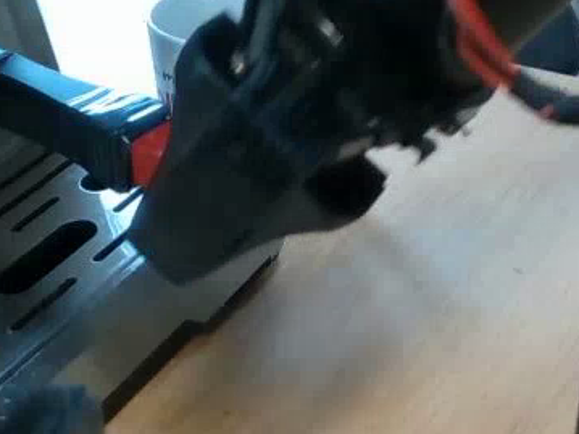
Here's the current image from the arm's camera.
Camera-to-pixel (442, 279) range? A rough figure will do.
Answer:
roughly 491mm
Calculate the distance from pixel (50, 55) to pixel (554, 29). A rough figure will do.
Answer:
roughly 749mm
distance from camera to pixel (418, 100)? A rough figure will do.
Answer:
roughly 228mm
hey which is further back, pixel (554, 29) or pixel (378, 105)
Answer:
pixel (554, 29)
